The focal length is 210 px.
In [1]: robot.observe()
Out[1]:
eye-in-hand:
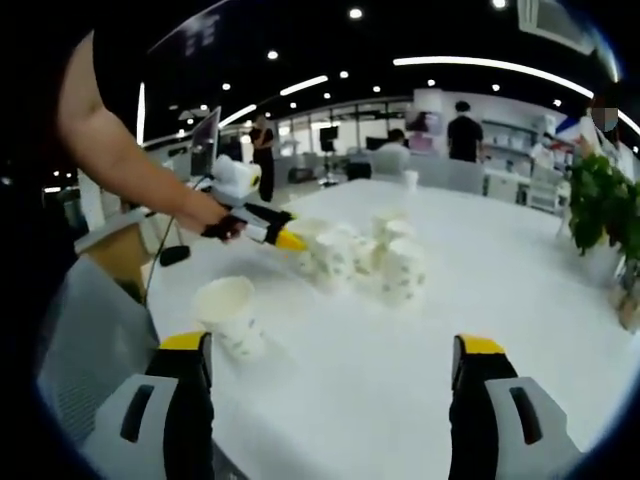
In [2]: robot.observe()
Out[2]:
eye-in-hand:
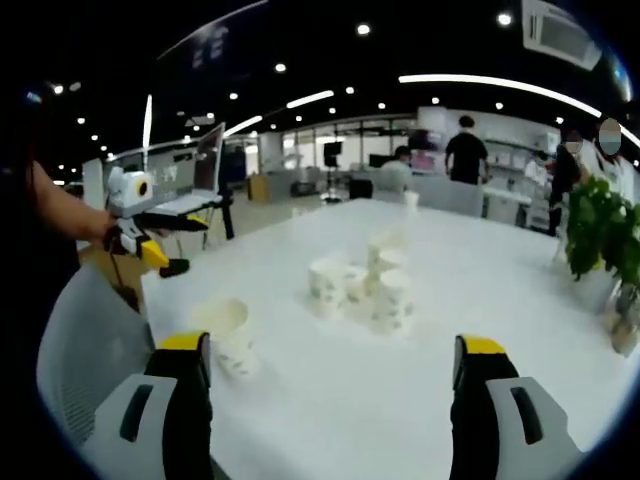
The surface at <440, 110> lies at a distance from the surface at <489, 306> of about 560.2 cm.
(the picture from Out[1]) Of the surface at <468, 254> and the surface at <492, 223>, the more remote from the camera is the surface at <492, 223>.
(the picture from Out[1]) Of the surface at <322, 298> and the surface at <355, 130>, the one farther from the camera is the surface at <355, 130>.
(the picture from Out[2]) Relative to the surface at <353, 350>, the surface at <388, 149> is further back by 556.9 cm.
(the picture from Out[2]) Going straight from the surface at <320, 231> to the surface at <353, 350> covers 52.4 cm.
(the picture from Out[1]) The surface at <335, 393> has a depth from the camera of 16.8 cm.
